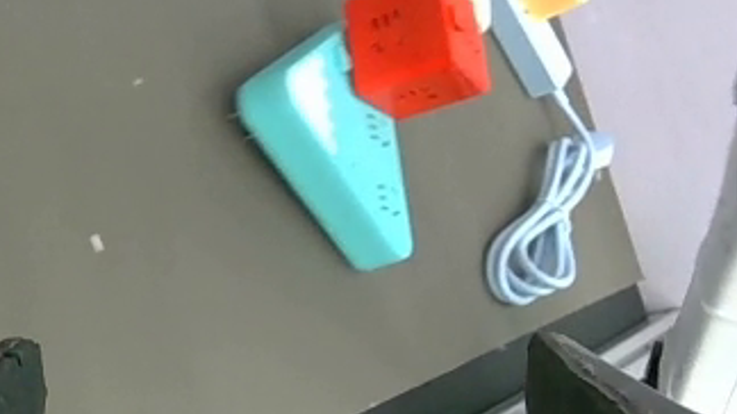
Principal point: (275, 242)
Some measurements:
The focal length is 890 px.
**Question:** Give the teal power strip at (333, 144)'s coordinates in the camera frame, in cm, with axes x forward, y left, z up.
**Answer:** (45.7, -3.0, 5.0)

